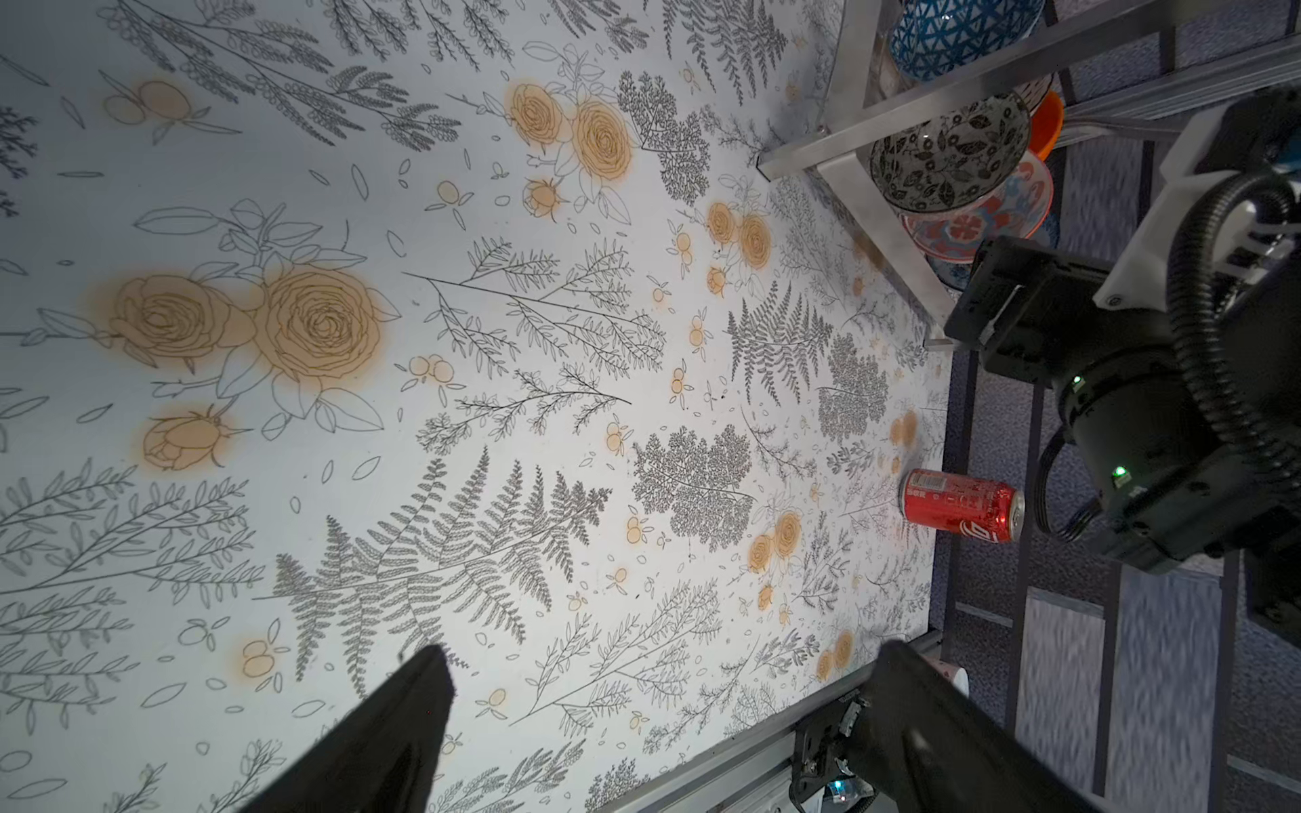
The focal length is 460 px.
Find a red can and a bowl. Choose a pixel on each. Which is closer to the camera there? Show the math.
Red can: pixel (969, 506), depth ≈ 51.1 cm
Bowl: pixel (937, 164), depth ≈ 41.1 cm
Comparison: 41.1 < 51.1
Answer: bowl
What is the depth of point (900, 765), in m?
0.082
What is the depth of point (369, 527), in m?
0.197
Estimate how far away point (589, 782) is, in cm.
28.1
